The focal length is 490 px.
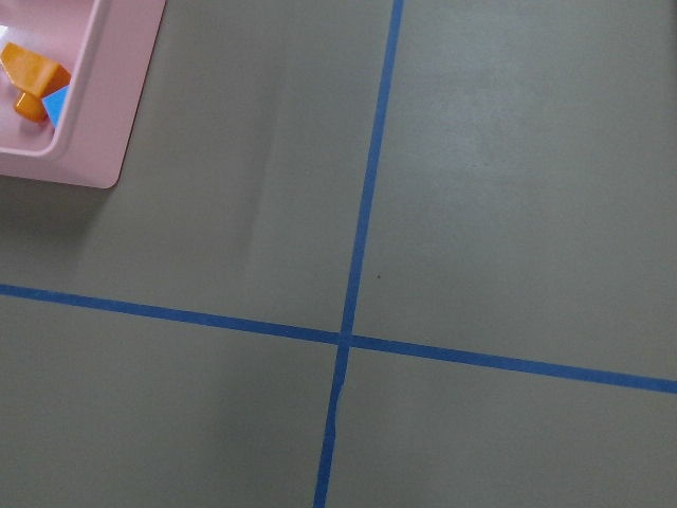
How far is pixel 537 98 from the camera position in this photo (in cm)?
44.1

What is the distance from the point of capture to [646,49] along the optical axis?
17.40 inches

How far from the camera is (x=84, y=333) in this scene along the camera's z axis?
1.415ft

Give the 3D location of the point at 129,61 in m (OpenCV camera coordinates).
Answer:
(-0.190, -0.172, 0.442)

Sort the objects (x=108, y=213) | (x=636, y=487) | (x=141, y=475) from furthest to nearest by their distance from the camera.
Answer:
(x=108, y=213) > (x=141, y=475) > (x=636, y=487)

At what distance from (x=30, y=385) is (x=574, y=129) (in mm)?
528

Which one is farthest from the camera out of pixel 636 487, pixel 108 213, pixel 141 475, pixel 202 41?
pixel 202 41

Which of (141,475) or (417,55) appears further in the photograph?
(417,55)

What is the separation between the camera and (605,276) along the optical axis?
404 millimetres

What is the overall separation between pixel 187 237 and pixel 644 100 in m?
0.425

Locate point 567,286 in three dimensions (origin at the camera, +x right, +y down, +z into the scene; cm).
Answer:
(18.9, 2.8, 40.5)

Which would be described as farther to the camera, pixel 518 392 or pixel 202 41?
pixel 202 41

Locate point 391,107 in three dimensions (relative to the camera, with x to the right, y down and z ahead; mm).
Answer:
(48, -134, 451)

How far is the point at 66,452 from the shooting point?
41.1 cm

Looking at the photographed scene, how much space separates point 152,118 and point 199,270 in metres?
0.159

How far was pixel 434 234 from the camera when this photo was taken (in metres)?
0.423

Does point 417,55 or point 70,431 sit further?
point 417,55

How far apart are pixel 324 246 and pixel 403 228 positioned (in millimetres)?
71

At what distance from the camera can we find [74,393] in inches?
16.58

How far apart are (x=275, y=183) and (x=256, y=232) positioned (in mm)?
48

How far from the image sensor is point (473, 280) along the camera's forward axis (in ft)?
1.353

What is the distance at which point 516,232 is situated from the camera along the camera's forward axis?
1.370ft

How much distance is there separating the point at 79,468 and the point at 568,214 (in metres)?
0.464
